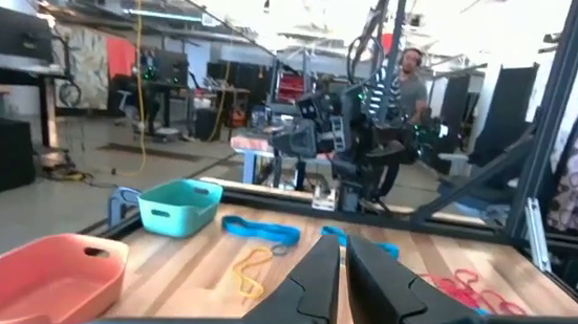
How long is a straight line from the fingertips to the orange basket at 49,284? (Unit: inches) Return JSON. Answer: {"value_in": 16.9}
